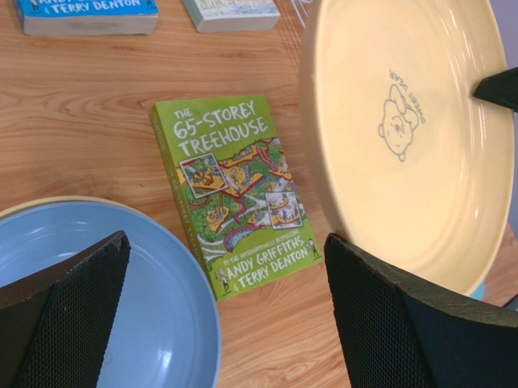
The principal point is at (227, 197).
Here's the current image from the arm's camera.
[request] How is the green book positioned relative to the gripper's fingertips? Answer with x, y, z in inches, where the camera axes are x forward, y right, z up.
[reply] (7.4, 0.8, -0.4)
